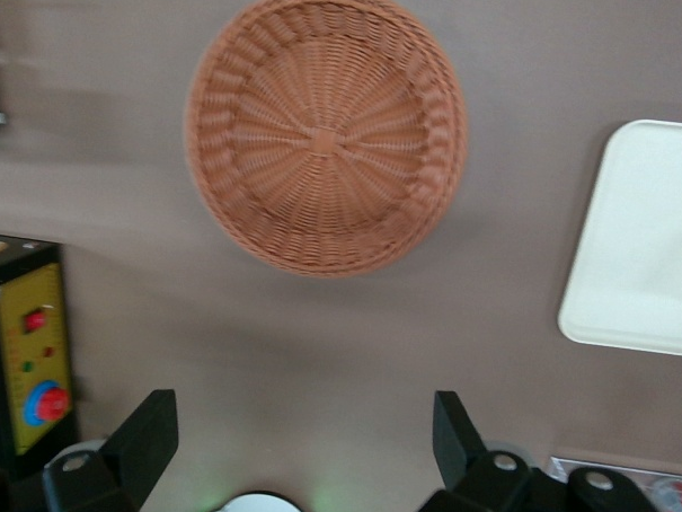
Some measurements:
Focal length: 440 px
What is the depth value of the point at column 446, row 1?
17.8 inches
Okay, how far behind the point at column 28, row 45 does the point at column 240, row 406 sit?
4.7 inches
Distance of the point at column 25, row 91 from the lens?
20.6 inches
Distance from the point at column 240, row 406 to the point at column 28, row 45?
20.6 inches
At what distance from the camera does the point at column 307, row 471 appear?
25.6 inches
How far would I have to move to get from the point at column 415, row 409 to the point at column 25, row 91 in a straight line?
25.1 inches
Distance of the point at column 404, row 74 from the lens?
18.1 inches
